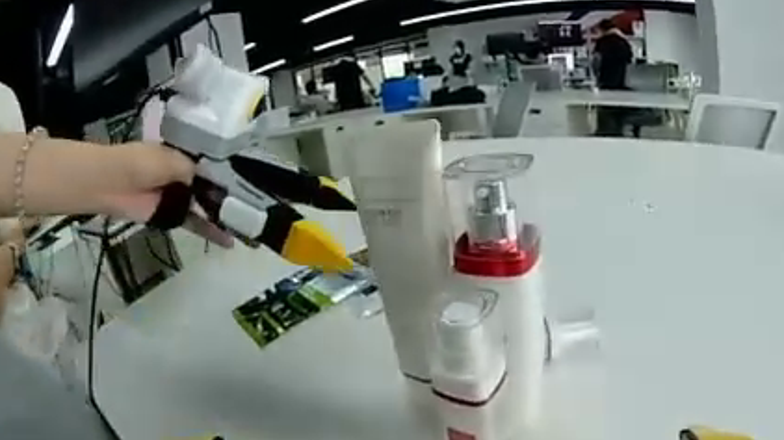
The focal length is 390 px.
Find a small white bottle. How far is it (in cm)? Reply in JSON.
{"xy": [467, 349], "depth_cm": 15.2}
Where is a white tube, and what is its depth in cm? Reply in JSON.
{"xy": [392, 158], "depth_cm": 18.7}
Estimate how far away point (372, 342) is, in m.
0.342
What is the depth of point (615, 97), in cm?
249.2
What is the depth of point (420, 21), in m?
4.937
